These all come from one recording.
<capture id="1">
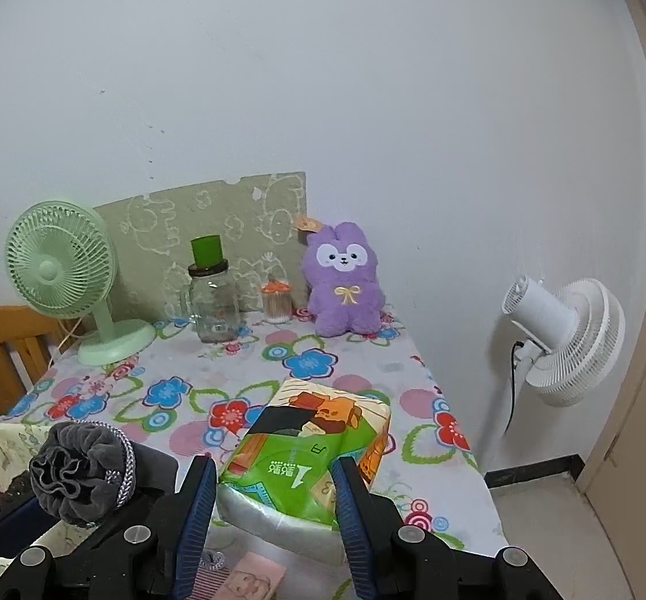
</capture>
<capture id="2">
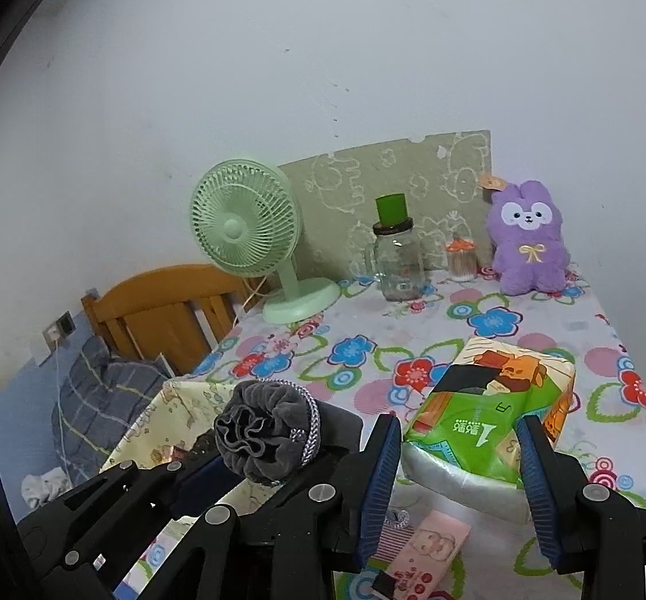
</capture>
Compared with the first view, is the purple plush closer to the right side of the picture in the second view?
yes

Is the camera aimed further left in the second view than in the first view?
yes

